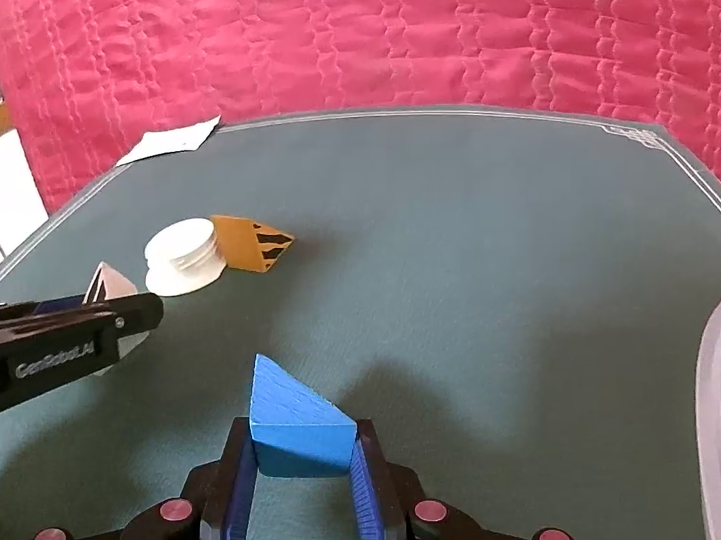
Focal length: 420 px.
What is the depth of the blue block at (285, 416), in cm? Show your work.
Real span ≈ 2.5 cm
Edges: (250, 416), (346, 416)
Apparent span = 346 − 250 = 96 px
Depth = focal length × real span / apparent span = 420 × 2.5 / 96 = 10.9 cm
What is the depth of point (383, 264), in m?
0.24
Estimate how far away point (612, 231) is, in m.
0.23
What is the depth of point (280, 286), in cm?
25.0
